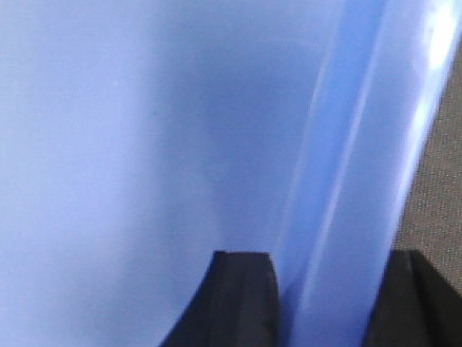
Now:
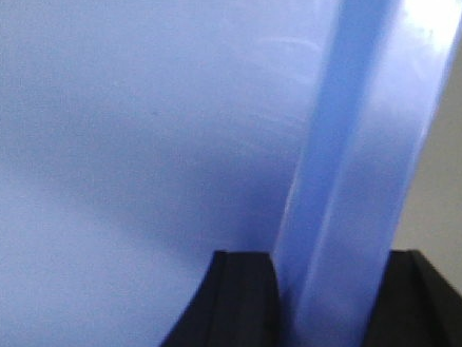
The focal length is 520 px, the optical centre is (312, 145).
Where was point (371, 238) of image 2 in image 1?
[371, 237]
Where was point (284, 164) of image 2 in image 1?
[283, 162]
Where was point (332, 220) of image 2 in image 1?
[331, 219]
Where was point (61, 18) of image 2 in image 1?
[58, 16]
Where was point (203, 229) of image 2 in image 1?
[201, 228]
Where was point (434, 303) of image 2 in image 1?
on the gripper
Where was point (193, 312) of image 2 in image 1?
on the gripper
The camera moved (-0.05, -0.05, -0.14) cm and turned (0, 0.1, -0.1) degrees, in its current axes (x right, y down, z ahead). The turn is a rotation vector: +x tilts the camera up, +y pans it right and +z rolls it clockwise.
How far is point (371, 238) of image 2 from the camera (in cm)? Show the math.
In image 1: (371, 237)
Lens distortion: small
Corrected for the turn = (371, 237) rotated by (0, -0.1, 0.1) degrees = (370, 237)
Shift in x = 370 − 371 = -1 px, too small to triangulate
Depth by eye ≈ 9.7 cm
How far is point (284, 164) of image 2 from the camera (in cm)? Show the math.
In image 1: (283, 162)
Lens distortion: small
Corrected for the turn = (283, 162) rotated by (0, -0.1, 0.1) degrees = (282, 162)
Shift in x = 282 − 284 = -2 px, too small to triangulate
Depth by eye ≈ 15.0 cm
